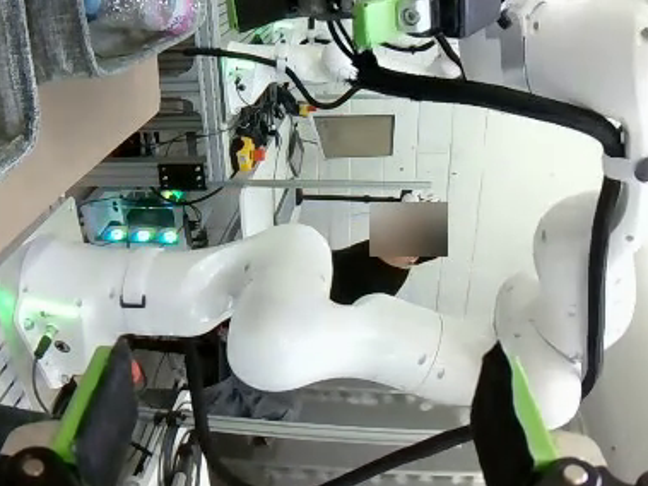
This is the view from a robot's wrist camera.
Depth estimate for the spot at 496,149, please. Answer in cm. ~317.1 cm
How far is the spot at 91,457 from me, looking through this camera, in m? ~0.107 m
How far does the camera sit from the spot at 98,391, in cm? ~11.9 cm
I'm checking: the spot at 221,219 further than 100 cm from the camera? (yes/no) yes
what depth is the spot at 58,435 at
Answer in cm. ~10.5 cm
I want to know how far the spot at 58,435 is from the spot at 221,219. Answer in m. ~1.596 m
